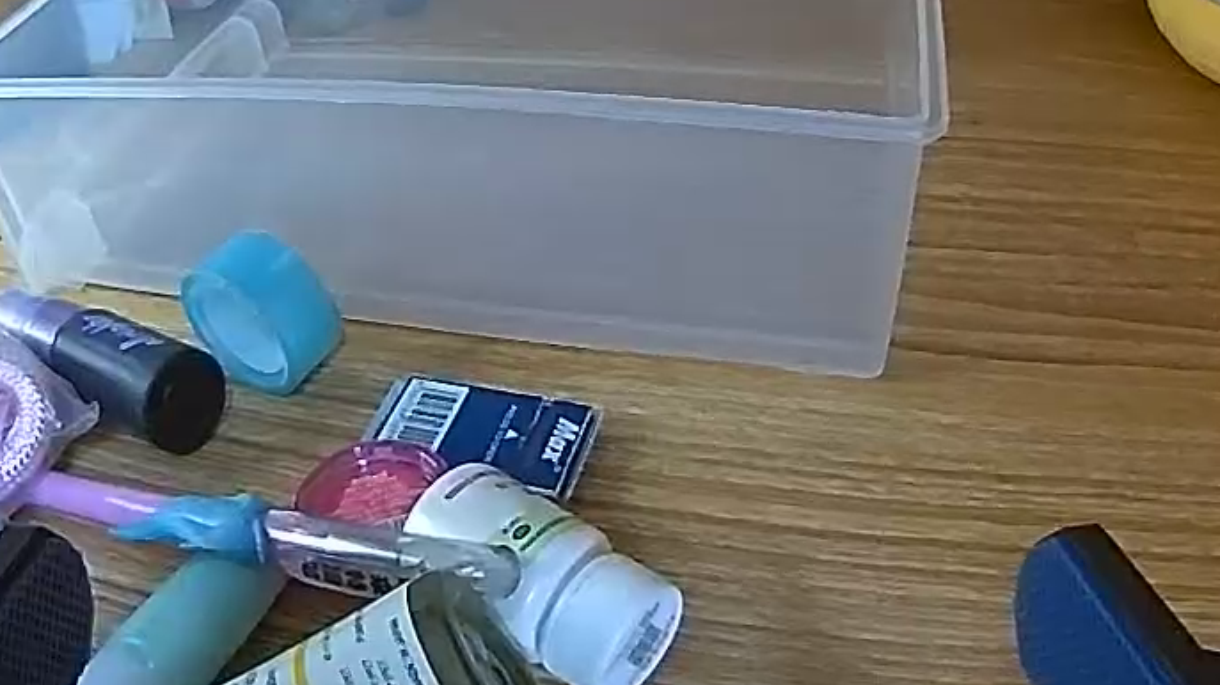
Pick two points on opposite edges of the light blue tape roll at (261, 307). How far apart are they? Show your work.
True size ≈ 3.8 cm
Edge pixels: (212, 250), (310, 374)
Size in pixels = √((310 − 212)² + (374 − 250)²) = 158 px
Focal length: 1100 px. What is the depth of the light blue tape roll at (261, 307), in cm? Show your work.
Distance = focal length × true size ÷ size in pixels = 1100 × 3.8 ÷ 158 = 26.5 cm
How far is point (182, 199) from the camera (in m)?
0.273
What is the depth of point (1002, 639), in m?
0.189
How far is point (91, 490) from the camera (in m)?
0.226
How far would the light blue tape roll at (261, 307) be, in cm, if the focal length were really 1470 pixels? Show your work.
Distance = focal length × true size ÷ size in pixels = 1470 × 3.8 ÷ 158 = 35.4 cm
